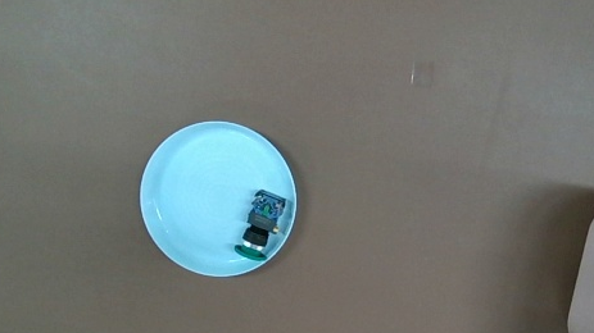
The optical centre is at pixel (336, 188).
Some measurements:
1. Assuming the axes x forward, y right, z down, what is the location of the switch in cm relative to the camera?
(57.3, -8.4, 3.7)
